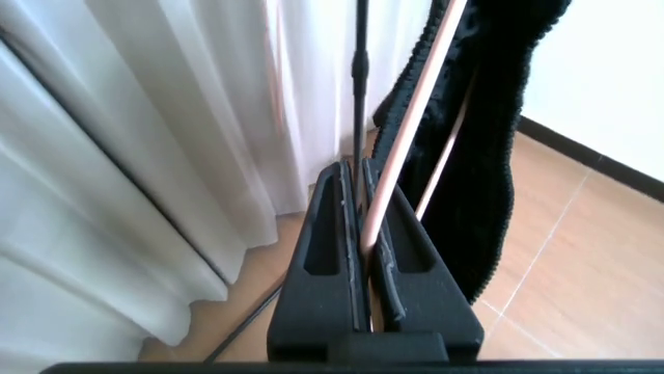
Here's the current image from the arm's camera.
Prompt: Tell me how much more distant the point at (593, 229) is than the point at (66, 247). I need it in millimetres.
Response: about 665 millimeters

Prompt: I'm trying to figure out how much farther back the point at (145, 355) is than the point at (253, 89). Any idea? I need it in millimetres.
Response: about 287 millimeters

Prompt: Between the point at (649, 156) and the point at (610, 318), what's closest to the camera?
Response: the point at (610, 318)

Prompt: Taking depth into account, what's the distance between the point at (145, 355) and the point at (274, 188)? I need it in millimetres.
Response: about 698 millimeters

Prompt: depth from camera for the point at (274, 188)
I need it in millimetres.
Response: about 1179 millimeters

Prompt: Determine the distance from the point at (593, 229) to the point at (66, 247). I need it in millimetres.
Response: about 1677 millimeters

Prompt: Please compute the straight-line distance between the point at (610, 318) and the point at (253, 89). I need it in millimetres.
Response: about 1334 millimeters

